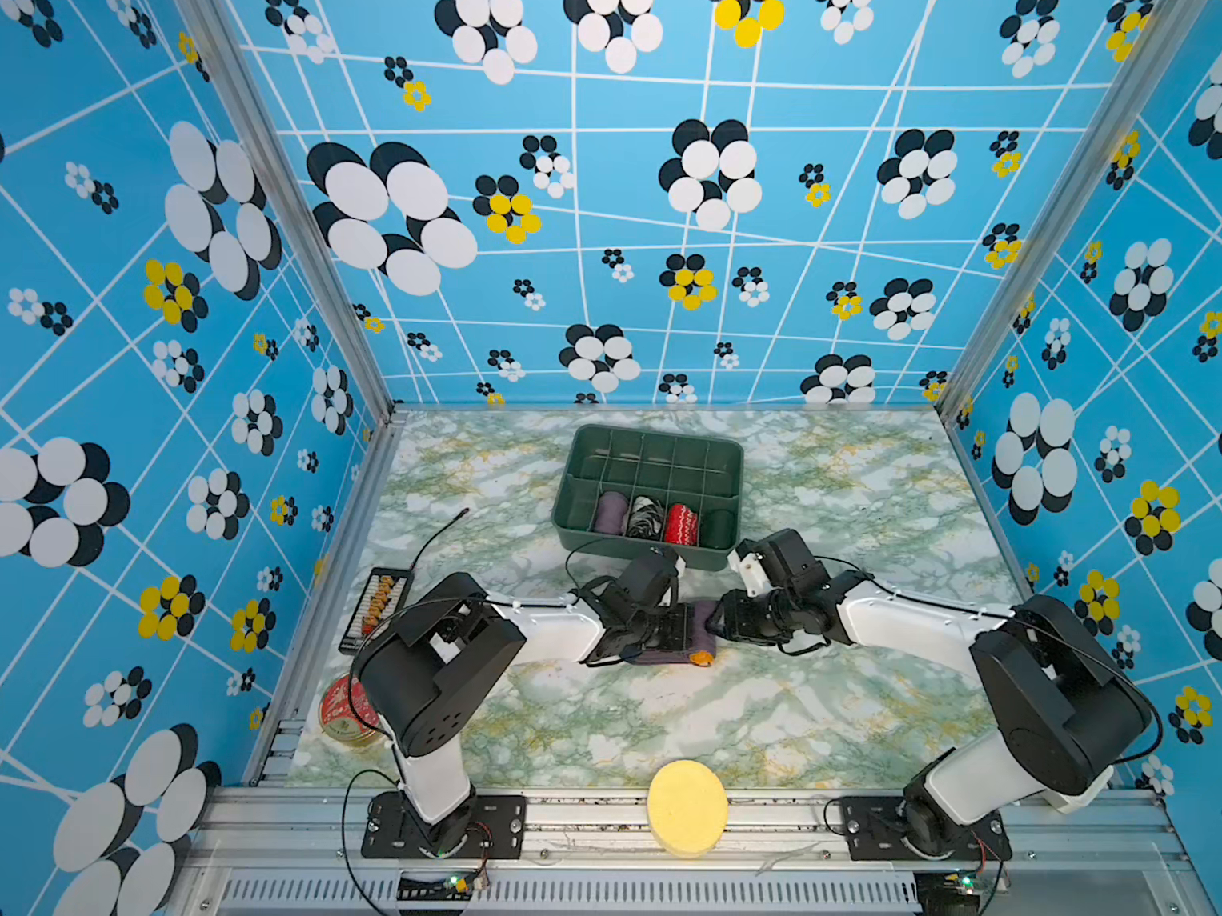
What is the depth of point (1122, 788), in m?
0.820
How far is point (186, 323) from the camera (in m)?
0.725
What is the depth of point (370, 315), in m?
1.088
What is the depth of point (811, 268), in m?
1.026
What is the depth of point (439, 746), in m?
0.495
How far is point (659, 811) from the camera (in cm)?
73.9
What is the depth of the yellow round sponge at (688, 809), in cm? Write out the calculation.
Real size: about 10.1 cm
Endpoints: (647, 809), (728, 809)
Apparent size = 728 - 647 = 81 px
Focal length: about 590 px
Distance from the camera = focal length * real size / apparent size = 590 * 10.1 / 81 = 73.6 cm
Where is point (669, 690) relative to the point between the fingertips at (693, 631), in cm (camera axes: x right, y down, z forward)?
-4.0, 7.4, -4.1
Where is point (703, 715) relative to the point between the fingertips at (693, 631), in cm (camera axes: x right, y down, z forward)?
0.8, 10.2, -6.5
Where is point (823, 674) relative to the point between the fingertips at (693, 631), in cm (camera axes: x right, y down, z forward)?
19.2, 5.5, -2.8
